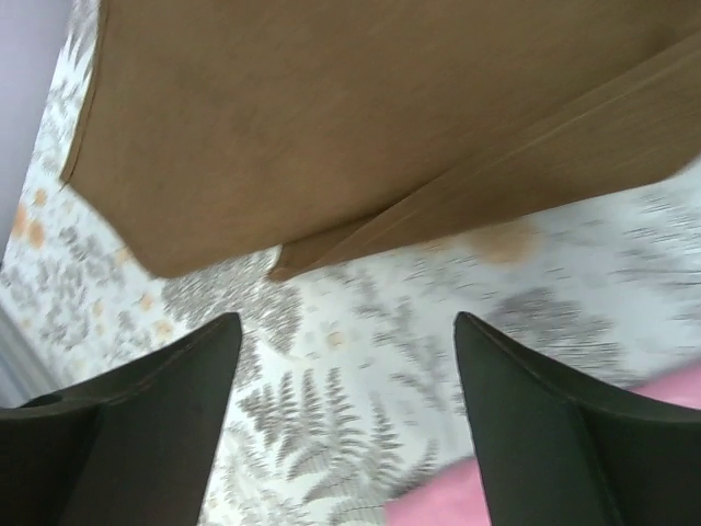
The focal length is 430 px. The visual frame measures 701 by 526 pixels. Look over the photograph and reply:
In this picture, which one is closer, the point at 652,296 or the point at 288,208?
the point at 652,296

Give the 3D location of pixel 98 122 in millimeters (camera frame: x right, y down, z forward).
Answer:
(-217, -125, 365)

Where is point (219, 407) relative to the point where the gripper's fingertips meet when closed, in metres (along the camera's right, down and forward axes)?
(-0.037, 0.021, -0.025)

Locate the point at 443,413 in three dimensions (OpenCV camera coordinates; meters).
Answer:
(0.051, 0.081, 0.238)

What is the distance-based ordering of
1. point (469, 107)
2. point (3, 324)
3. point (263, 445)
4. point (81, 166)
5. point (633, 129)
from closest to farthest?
1. point (633, 129)
2. point (469, 107)
3. point (263, 445)
4. point (81, 166)
5. point (3, 324)

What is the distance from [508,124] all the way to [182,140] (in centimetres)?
23.2

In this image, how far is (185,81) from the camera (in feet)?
1.029

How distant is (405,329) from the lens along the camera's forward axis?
24.5 centimetres

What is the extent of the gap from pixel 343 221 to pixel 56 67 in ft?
1.131

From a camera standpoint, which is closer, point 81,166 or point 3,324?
point 81,166

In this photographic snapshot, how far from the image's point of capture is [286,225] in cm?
26.2

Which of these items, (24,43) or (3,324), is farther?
(3,324)

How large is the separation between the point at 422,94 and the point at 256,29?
0.421ft

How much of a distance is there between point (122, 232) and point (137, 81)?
0.122m

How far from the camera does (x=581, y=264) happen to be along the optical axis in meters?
0.201

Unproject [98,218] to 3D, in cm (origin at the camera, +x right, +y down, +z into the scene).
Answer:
(-22.3, -4.3, 37.6)

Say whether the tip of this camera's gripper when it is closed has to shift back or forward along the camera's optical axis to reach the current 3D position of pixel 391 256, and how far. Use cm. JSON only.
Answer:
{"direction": "forward", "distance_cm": 9.6}

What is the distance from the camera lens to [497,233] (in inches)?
8.56

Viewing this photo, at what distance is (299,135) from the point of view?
0.860ft

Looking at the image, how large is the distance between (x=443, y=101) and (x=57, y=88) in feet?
1.209

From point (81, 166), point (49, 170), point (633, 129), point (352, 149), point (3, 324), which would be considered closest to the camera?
point (633, 129)

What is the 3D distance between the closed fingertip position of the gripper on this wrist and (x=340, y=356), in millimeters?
123

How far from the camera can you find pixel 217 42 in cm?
29.7

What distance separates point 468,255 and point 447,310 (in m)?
0.032

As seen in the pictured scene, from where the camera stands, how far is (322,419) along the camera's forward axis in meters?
0.276

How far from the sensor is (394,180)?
0.223 metres

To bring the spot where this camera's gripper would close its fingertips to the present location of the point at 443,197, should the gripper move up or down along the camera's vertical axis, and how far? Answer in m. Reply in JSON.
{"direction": "up", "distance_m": 0.053}
